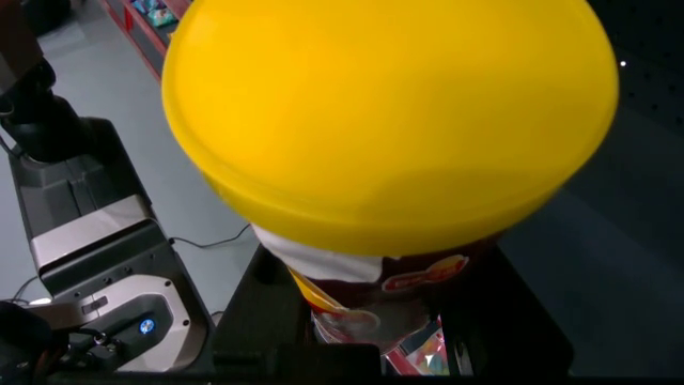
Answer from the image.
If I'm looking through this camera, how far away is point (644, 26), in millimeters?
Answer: 345
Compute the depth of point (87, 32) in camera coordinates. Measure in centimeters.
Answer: 211.9
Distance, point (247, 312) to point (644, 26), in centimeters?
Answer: 45.8
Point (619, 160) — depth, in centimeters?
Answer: 34.6
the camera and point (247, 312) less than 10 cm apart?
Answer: Yep
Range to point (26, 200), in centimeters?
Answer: 48.6
